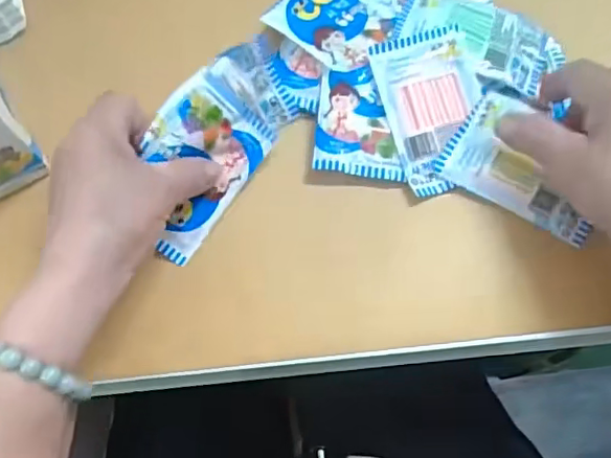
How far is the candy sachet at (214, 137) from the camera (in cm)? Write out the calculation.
Endpoints: (258, 114), (156, 251)
True span ~ 10.3 cm
Span in pixels = sqrt((258 - 156)**2 + (251 - 114)**2) = 171 px
Focal length ~ 600 px
Depth = focal length * true span / span in pixels = 600 * 10.3 / 171 = 36.1 cm
